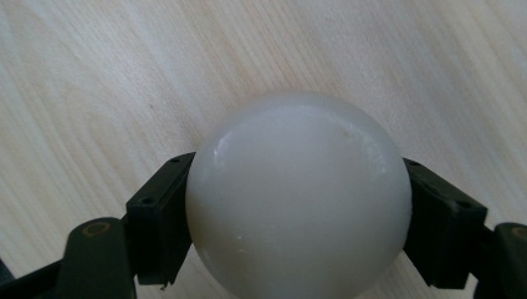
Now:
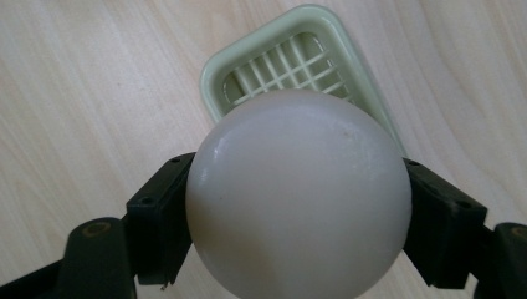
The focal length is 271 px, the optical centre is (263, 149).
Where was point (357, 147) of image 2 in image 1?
moved
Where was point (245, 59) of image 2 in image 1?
out of view
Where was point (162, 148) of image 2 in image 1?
out of view
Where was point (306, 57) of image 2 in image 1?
out of view
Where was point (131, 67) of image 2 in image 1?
out of view
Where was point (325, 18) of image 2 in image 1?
out of view
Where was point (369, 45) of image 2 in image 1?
out of view
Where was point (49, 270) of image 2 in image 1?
on the gripper
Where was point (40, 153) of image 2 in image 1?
out of view
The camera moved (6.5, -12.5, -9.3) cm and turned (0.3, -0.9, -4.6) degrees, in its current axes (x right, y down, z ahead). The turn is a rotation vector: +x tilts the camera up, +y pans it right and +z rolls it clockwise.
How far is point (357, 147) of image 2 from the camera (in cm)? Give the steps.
In image 1: it moved, so can't triangulate
Estimated depth ≈ 6.9 cm
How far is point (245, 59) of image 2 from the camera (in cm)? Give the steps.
In image 1: out of view, so can't triangulate
Estimated depth ≈ 14.7 cm
